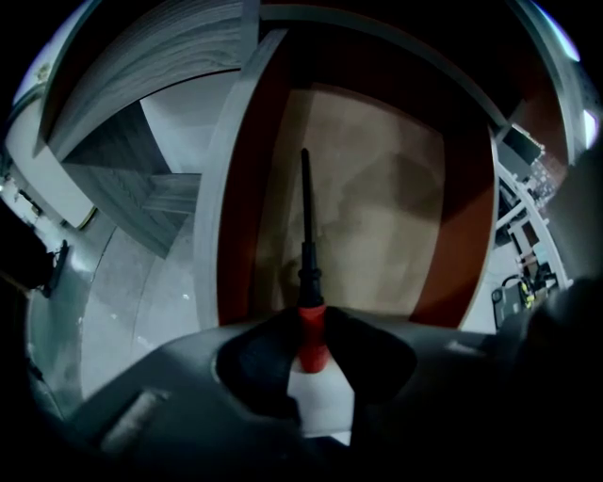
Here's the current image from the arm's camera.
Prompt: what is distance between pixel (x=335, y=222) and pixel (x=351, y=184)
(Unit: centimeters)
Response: 3.3 cm

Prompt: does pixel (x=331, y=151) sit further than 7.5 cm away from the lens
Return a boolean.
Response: true

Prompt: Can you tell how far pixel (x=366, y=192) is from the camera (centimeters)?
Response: 10.6 cm

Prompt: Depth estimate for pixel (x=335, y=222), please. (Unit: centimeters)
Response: 10.9 cm

